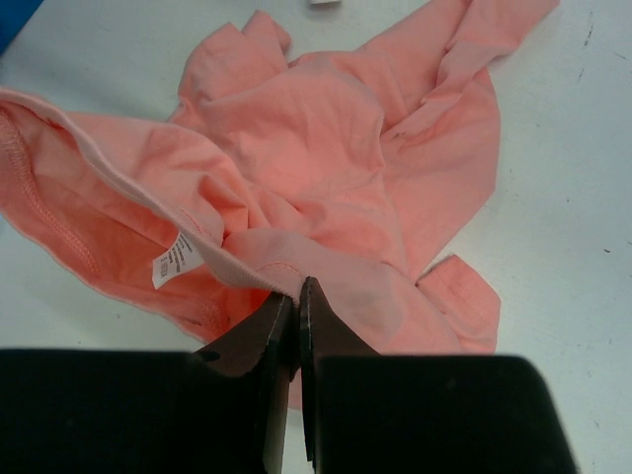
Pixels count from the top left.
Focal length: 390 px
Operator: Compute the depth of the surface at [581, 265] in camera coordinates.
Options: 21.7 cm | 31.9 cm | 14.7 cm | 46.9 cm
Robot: 31.9 cm
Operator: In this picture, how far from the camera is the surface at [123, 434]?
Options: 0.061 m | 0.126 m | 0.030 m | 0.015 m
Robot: 0.030 m
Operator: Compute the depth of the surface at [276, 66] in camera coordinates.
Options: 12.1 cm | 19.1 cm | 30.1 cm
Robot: 30.1 cm
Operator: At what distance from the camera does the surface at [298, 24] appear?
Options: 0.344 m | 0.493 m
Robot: 0.344 m
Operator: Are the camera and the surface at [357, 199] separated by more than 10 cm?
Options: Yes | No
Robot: Yes
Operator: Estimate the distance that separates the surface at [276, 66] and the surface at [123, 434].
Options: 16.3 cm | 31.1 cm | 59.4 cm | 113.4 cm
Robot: 31.1 cm
